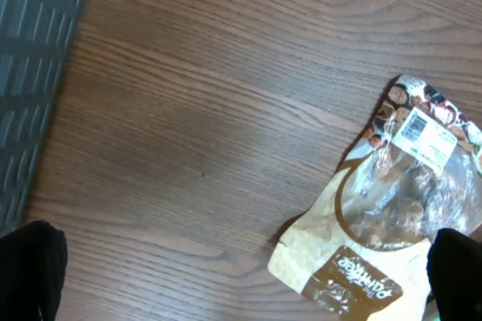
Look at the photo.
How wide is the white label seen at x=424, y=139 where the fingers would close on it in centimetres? about 5.0cm
